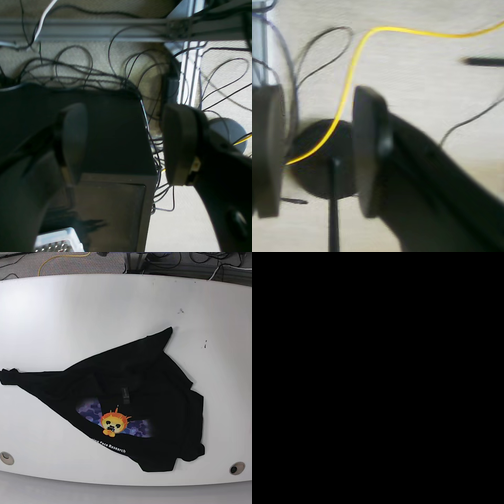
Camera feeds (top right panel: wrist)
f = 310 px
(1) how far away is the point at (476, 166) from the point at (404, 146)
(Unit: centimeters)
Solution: Just about 79.7 centimeters.
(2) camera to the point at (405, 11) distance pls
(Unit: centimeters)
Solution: About 67.0 centimeters.
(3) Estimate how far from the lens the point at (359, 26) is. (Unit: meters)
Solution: The depth is 0.664 meters.
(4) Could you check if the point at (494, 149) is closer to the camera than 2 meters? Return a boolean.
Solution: True
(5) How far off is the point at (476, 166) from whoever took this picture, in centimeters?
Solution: 84.3 centimeters from the camera.
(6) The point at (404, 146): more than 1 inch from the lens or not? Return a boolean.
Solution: True
